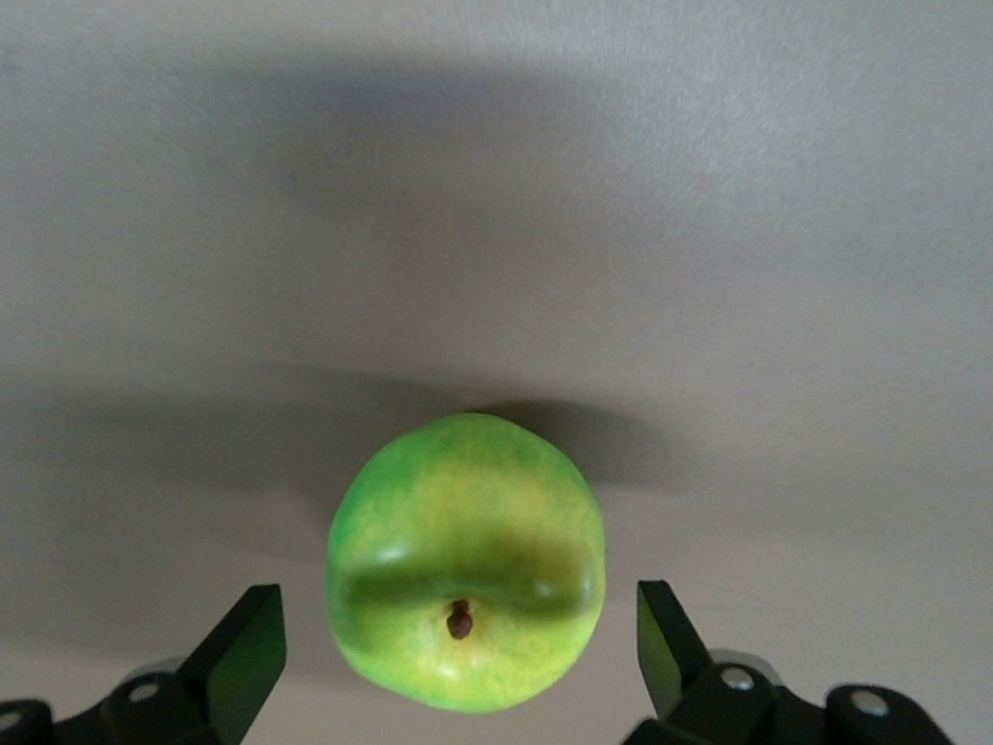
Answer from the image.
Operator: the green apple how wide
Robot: 7.3 centimeters
